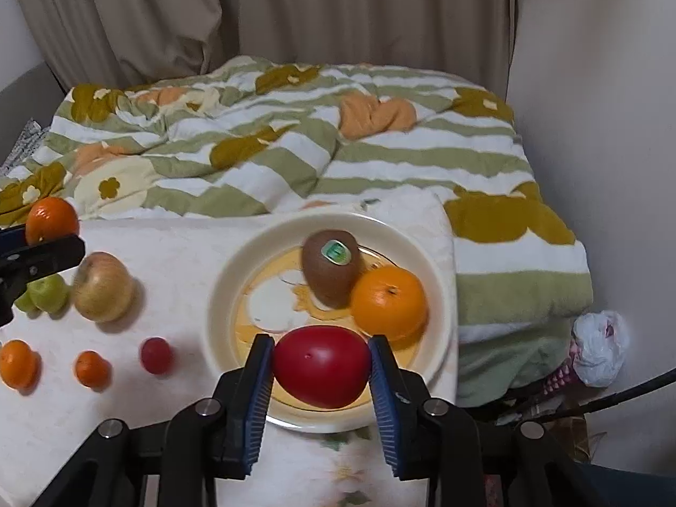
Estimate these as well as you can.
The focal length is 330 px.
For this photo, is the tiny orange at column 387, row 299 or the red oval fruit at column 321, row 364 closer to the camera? the red oval fruit
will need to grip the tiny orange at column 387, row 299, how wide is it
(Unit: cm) 5.6 cm, roughly.
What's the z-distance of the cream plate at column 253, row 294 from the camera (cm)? 29.8 cm from the camera.
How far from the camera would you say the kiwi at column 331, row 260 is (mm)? That's 263 mm.
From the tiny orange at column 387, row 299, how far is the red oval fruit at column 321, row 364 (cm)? It comes to 13.4 cm.
